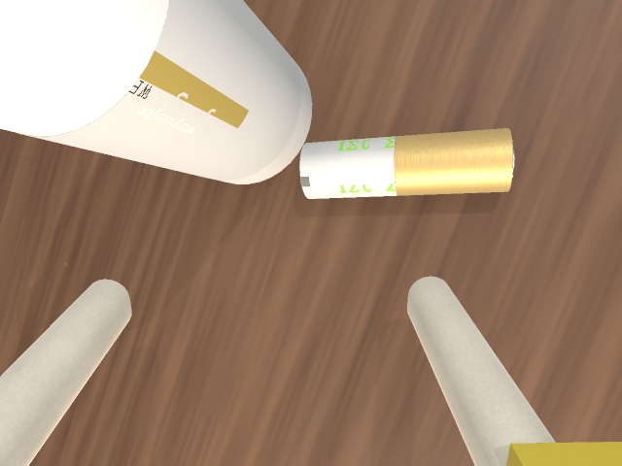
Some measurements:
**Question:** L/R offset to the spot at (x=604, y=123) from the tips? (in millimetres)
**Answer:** Right by 111 millimetres.

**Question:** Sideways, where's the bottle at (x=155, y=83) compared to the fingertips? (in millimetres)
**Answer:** Left by 20 millimetres.

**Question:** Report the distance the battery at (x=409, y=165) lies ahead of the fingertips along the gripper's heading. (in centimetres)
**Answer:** Approx. 2.5 centimetres.

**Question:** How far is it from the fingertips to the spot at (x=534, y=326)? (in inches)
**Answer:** Approx. 3.7 inches.

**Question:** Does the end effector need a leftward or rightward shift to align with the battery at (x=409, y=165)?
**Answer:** Right.

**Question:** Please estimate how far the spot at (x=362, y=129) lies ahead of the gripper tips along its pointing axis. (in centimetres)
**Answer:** Approx. 5.6 centimetres.

